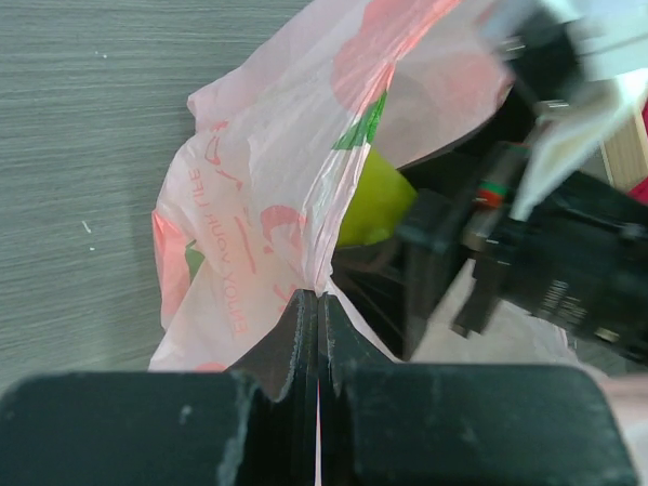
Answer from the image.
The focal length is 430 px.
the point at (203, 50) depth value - 39 cm.
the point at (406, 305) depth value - 17 cm.
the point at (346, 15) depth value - 17 cm.
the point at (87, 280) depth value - 32 cm.
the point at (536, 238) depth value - 16 cm.
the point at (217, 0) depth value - 40 cm.
